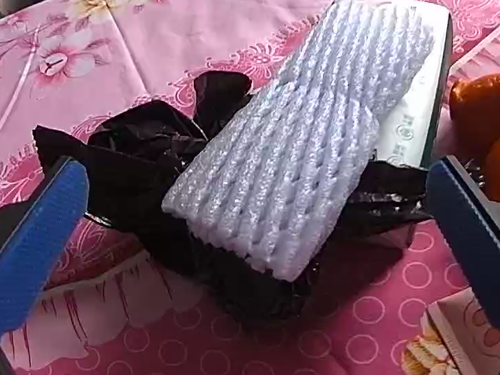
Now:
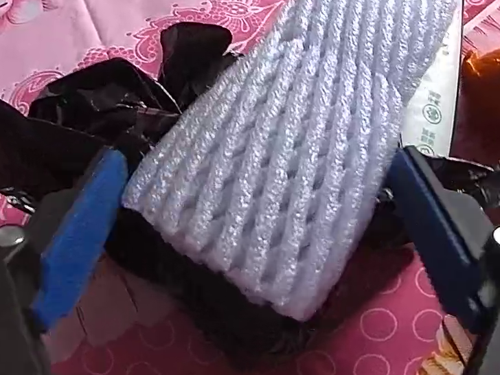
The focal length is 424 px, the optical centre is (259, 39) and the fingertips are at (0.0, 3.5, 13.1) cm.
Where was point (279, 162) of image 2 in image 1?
[268, 164]
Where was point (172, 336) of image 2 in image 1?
[199, 318]
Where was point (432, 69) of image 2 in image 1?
[407, 96]
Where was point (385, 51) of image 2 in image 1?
[358, 82]
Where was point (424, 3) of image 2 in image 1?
[396, 42]
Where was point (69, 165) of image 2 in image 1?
[122, 183]
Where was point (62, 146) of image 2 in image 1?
[117, 168]
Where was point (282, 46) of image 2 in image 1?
[279, 88]
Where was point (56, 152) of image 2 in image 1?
[113, 174]
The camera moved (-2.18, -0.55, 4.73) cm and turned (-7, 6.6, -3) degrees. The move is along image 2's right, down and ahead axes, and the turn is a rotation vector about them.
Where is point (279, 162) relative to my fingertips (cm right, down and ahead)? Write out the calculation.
Same point in image 1: (268, 164)
Lens distortion: small
Corrected for the turn = (268, 164) rotated by (7, -6.6, 3) degrees = (214, 109)
Parallax in x = 214 - 279 = -65 px
Pixels from centre = 214 - 259 = -45 px
Depth = (focal length · move right - pixels from centre · move ahead) / parallax = (424 · (-2.18) - (-45) · 4.73) / (-65) = (-924.32 - (-212.85)) / (-65) = -711.47 / (-65) = 10.9 cm
Right of the camera = (x - centre x) · depth / focal length = (279 - 259) · 10.9 / 424 = 0.5 cm
Down from the camera = (y - centre y) · depth / focal length = (162 - 39) · 10.9 / 424 = 3.2 cm
From the fingertips = (right, down, depth) - fingertips = (0.5, 3.2, 10.9) - (0.0, 3.5, 13.1) = (0.5, -0.3, -2.2) cm
Between the fingers? yes
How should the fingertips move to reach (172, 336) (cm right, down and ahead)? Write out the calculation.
Same point in image 1: (199, 318)
Lens distortion: noticeable, but triangulation still works here
Corrected for the turn = (199, 318) rotated by (7, -6.6, 3) degrees = (141, 250)
Parallax in y = 250 - 336 = -86 px
Pixels from centre = 250 - 39 = 211 px
Depth = (focal length · move down - pixels from centre · move ahead) / parallax = (424 · (-0.55) - 211 · 4.73) / (-86) = (-233.2 - 998.03) / (-86) = -1231.23 / (-86) = 14.3 cm
Right of the camera ≈ -3.7 cm
Down from the camera ≈ 12.5 cm
From the fingertips = (right, down, depth) - fingertips = (-3.7, 12.5, 14.3) - (0.0, 3.5, 13.1) = (-3.7, 9.0, 1.2) cm
Between the fingers? no
